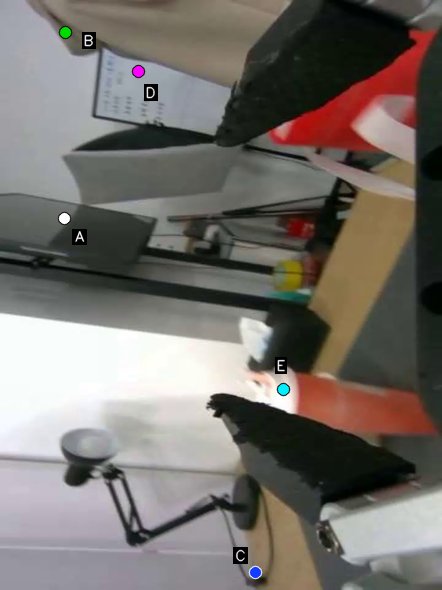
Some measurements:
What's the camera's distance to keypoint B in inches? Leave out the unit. 36.3
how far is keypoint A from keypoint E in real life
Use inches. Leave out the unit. 39.0
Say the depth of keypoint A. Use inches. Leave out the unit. 44.7
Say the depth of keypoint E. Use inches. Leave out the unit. 15.6
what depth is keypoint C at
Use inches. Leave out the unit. 31.0
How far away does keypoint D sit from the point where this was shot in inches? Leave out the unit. 83.7
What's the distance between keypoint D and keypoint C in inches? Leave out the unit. 108.0
